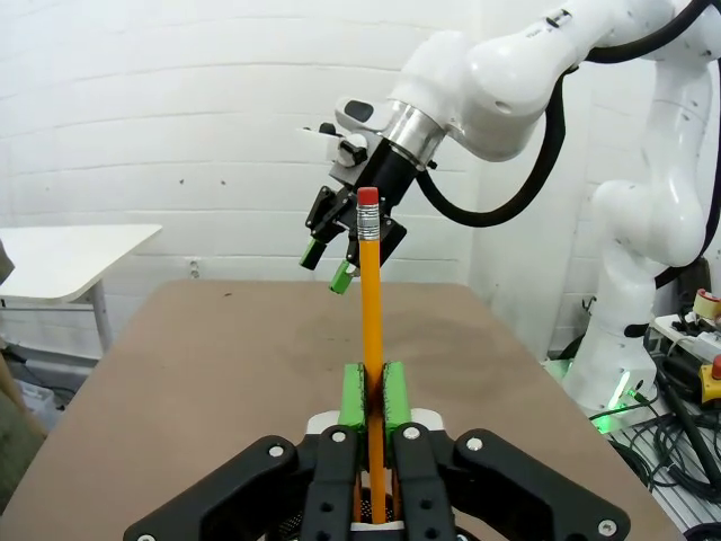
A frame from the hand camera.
How far does the camera sit from pixel (131, 308)?
A. 1.70 metres B. 0.35 metres C. 0.78 metres
A. 1.70 metres
Measure the straight-line distance from pixel (425, 450) to pixel (306, 116).
A. 1.57 metres B. 2.29 metres
A. 1.57 metres
What is the direct line distance between pixel (544, 269) and pixel (566, 397)?
A. 0.46 metres B. 0.81 metres C. 1.41 metres D. 0.27 metres
C. 1.41 metres
Between pixel (131, 308) and pixel (491, 187), how far is it?
A. 0.88 metres B. 1.69 metres
B. 1.69 metres
Which sits closer to the camera, pixel (566, 397) or pixel (306, 116), in this frame?
A. pixel (566, 397) B. pixel (306, 116)
A. pixel (566, 397)
Which is the closer of the two, pixel (491, 187) or pixel (425, 450)?
A. pixel (491, 187) B. pixel (425, 450)
B. pixel (425, 450)
Guess how far pixel (544, 269) is from the lens.
A. 0.42 metres B. 1.71 metres C. 3.45 metres D. 0.85 metres
B. 1.71 metres
